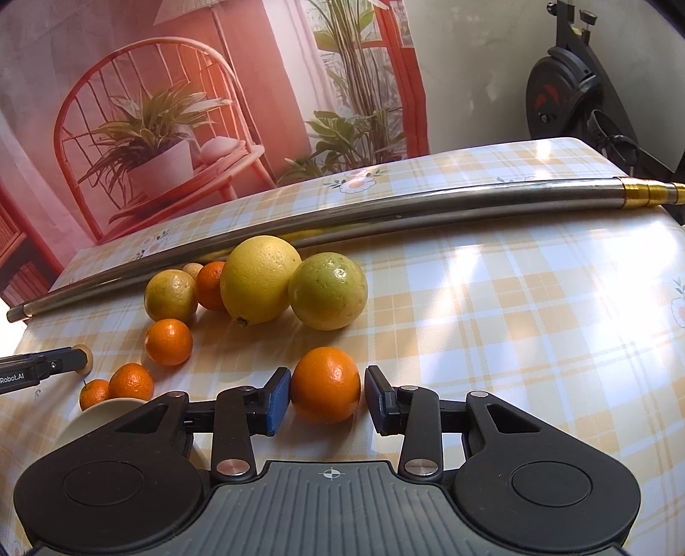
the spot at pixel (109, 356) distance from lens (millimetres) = 251
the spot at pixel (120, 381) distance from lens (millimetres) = 185
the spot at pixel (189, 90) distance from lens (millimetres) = 485
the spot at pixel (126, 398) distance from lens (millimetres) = 172
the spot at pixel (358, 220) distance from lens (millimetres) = 241
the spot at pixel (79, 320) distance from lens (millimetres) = 314
